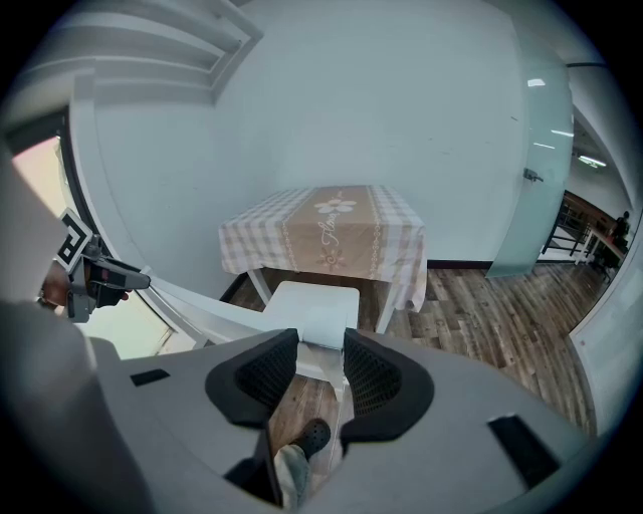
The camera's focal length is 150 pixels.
Input: By how much does the camera's distance to the spot at pixel 362,319 exceed its distance to the spot at pixel 422,267?
Output: 52.0cm.
Input: What's the camera's distance to the spot at pixel 419,182?
Output: 87.3cm.
Input: What's the distance to the spot at pixel 210,159 from the camera position?
Output: 87.2cm.
Input: Depth-wise, the spot at pixel 411,222 or the spot at pixel 258,164: which comes first?
Output: The spot at pixel 411,222.
Input: what is distance between the spot at pixel 362,319 and the spot at pixel 408,288
Output: 52.5cm.
Input: Tell me how far into the scene the spot at pixel 408,288 sits, measured from the camera.
Output: 52.8cm.
Input: How far does the spot at pixel 419,182 sit from the spot at pixel 411,222?
Output: 72.3cm.
